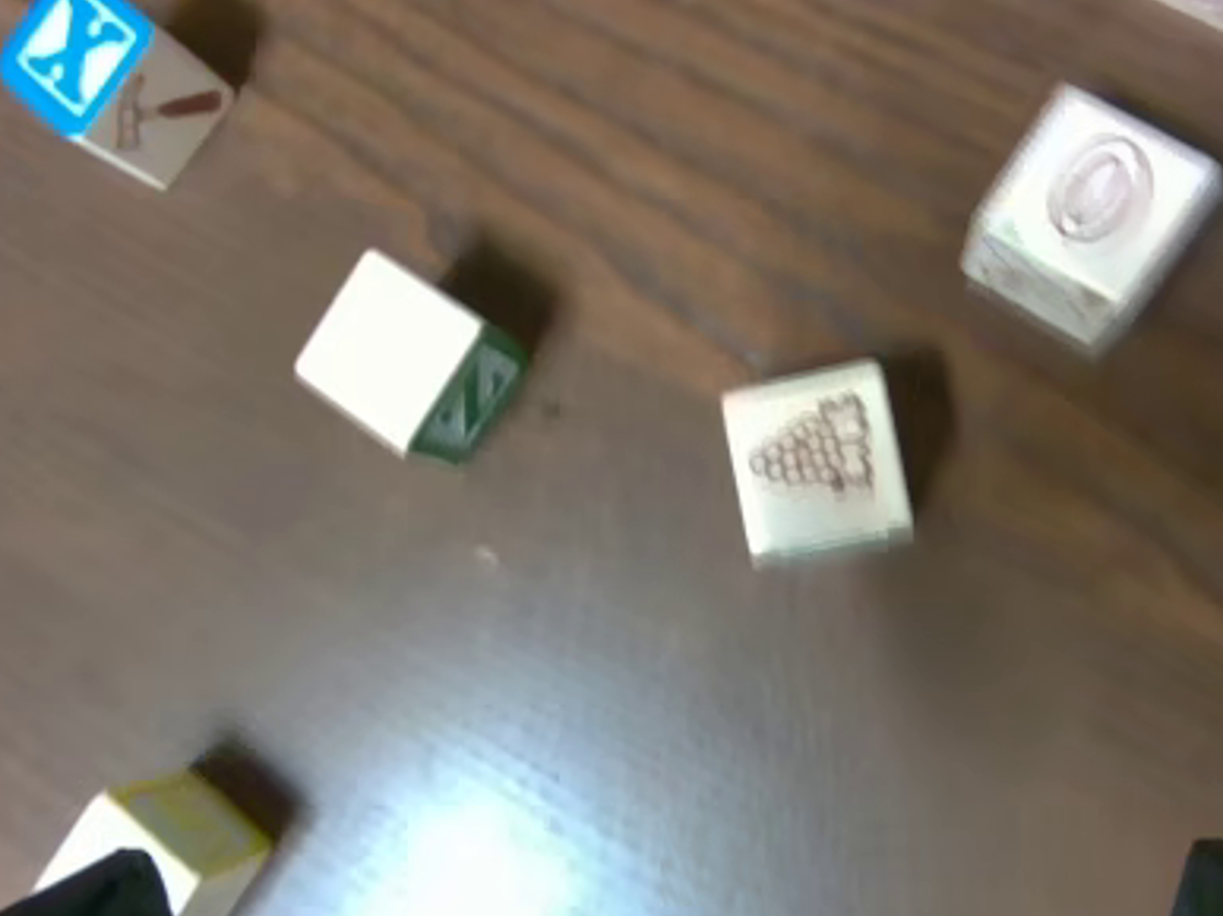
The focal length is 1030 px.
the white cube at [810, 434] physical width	2.9 cm
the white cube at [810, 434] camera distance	18.6 cm
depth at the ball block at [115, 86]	22.0 cm
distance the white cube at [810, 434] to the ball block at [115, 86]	16.9 cm
